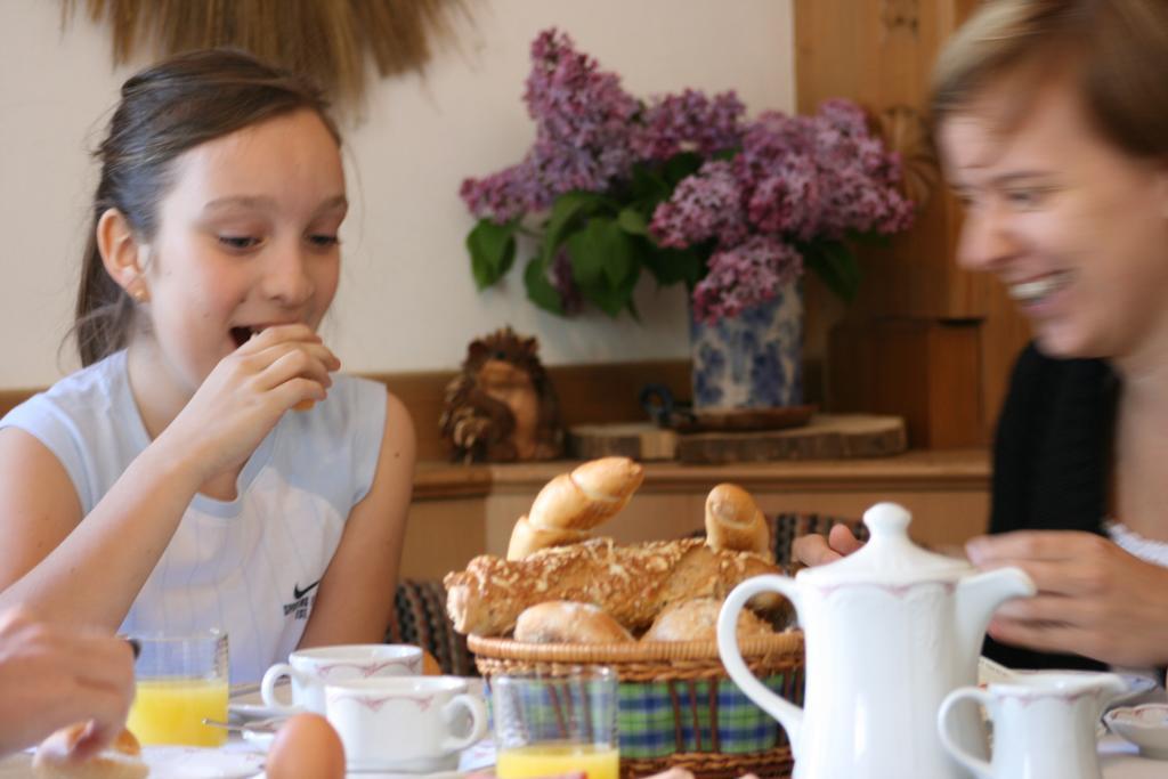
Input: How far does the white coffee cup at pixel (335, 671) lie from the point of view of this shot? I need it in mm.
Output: Estimated at 1527 mm.
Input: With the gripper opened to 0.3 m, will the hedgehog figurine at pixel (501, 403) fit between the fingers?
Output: Yep.
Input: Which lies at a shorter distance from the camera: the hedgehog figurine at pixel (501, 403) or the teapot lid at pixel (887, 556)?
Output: The teapot lid is nearer the lens.
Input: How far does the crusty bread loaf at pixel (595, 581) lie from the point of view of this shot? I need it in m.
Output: That's 1.451 m.
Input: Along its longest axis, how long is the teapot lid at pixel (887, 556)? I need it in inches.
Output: Roughly 3.5 in at its longest.
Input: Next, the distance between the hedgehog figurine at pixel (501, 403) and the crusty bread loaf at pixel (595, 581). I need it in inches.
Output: 48.1 in or so.
